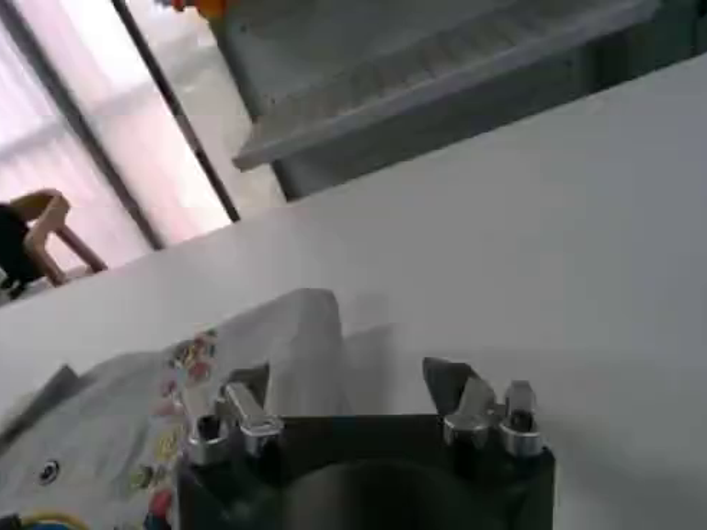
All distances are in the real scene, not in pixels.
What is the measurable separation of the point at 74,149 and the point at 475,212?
1842 millimetres

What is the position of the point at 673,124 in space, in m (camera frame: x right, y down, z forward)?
(0.259, -0.113, 0.393)

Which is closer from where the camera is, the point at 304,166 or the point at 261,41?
the point at 261,41

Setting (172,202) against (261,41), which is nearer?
(261,41)

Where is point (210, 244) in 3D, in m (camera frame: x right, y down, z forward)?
(-0.165, -0.024, 0.546)

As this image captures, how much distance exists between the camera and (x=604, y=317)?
257mm

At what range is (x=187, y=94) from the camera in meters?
1.596

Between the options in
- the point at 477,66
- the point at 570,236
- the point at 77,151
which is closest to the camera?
the point at 570,236

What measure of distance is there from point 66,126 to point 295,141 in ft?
3.719

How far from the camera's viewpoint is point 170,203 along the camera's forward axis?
6.053 feet

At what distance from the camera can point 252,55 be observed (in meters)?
1.325

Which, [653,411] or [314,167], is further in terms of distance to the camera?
[314,167]

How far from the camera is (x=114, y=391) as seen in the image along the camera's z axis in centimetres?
29.8

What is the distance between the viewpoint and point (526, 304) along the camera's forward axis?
28.7 centimetres

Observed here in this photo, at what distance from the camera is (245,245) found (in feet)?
1.666

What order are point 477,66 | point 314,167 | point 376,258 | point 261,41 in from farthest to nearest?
point 314,167 > point 261,41 > point 477,66 > point 376,258

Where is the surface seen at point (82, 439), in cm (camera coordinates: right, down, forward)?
(-16.1, 10.4, 27.5)

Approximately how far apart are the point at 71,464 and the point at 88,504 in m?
0.036

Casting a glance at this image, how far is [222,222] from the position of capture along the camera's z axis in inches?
73.39

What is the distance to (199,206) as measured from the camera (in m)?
1.838

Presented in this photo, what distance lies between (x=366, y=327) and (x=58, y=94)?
70.20 inches

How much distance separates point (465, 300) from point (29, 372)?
0.426m

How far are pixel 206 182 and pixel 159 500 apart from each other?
167.5cm
